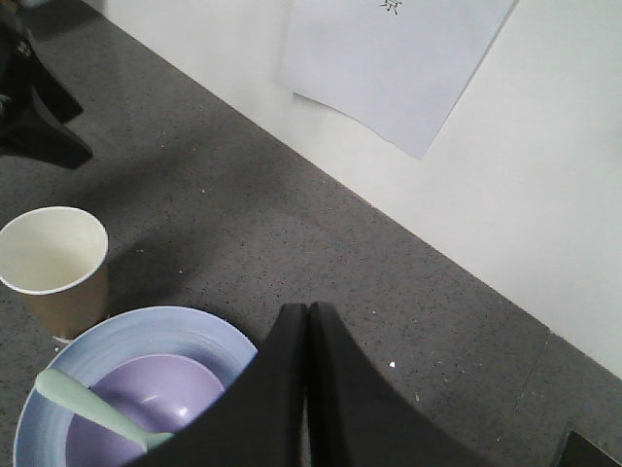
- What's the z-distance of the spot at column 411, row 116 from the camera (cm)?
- It's roughly 55.9 centimeters from the lens.
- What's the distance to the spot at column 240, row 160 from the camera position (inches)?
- I'd estimate 27.2 inches.
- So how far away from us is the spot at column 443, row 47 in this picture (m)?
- The spot at column 443, row 47 sits about 0.490 meters away.
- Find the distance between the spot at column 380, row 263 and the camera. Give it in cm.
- Roughly 62.7 centimeters from the viewpoint.
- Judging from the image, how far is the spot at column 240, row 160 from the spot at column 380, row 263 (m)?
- Somewhere around 0.248 meters.
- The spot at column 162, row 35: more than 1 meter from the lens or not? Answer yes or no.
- no
